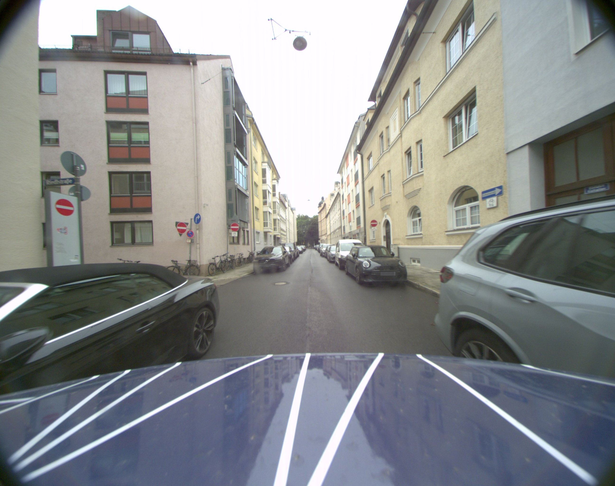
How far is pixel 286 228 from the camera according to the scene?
50.9 metres

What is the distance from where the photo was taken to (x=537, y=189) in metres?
5.49

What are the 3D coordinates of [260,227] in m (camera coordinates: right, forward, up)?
(-5.55, 25.02, 2.07)

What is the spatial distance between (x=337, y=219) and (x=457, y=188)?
38.4m

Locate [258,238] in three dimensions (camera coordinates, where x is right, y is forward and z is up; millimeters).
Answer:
(-5790, 24760, 834)

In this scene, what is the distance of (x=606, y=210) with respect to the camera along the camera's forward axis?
14.4 feet

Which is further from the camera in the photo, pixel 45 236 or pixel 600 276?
pixel 45 236

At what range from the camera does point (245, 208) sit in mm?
17667

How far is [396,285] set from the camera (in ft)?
24.8

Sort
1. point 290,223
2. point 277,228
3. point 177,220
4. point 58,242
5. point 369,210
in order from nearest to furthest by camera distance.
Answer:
1. point 58,242
2. point 177,220
3. point 369,210
4. point 277,228
5. point 290,223

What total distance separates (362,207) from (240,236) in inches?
525

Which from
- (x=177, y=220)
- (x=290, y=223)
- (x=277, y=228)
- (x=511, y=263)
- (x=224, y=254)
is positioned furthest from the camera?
(x=290, y=223)

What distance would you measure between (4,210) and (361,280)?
8737 millimetres

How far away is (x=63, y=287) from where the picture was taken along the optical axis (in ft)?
6.64

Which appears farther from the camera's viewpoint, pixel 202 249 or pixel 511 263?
pixel 202 249

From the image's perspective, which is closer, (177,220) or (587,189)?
(587,189)

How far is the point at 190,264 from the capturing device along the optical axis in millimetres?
11623

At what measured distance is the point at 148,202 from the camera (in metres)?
11.6

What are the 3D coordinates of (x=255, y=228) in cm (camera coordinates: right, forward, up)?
(-556, 2249, 171)

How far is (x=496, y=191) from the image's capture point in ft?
21.6

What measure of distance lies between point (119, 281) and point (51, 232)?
4.51 m

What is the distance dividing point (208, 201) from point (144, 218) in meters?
3.32

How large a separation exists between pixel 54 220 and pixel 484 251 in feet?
26.3
